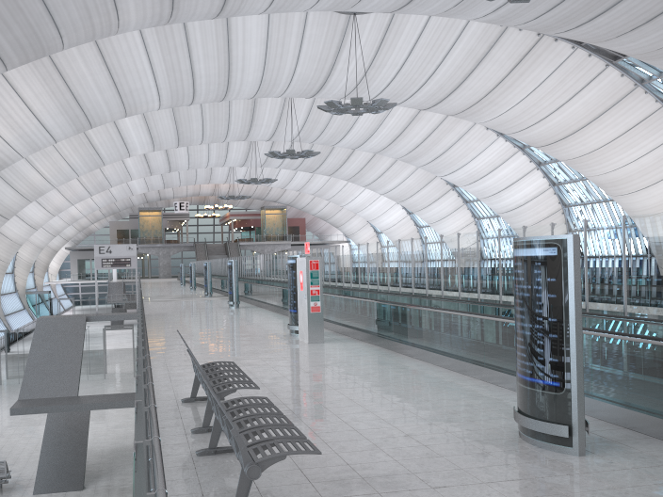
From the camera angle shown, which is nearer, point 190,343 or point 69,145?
point 190,343

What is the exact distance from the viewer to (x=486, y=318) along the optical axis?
11.5m

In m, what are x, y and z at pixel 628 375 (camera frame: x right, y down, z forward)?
(2.94, 1.25, 8.20)

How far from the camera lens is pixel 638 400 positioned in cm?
804

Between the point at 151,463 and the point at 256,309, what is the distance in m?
24.8

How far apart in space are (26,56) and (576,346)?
27.5m

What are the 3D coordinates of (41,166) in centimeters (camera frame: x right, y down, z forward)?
(-2086, -593, 6061)

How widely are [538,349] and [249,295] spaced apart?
2997 centimetres

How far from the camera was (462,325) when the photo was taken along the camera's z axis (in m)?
12.4

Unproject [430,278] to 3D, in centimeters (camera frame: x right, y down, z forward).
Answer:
(218, 65, 1823)

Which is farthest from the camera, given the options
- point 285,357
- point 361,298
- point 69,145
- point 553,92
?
point 69,145

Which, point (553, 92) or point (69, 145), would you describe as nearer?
point (553, 92)

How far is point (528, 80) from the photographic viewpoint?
1890 inches

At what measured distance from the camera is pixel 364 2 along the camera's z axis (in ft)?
110

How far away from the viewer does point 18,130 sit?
143ft

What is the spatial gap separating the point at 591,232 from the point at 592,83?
127ft

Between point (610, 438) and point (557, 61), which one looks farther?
point (557, 61)

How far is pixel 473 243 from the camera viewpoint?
52.1ft

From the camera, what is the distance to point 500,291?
48.1ft

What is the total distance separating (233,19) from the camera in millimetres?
41709

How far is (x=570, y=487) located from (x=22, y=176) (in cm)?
5977

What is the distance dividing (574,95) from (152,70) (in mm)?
23934

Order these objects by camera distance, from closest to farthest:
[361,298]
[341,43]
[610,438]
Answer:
[610,438] < [361,298] < [341,43]
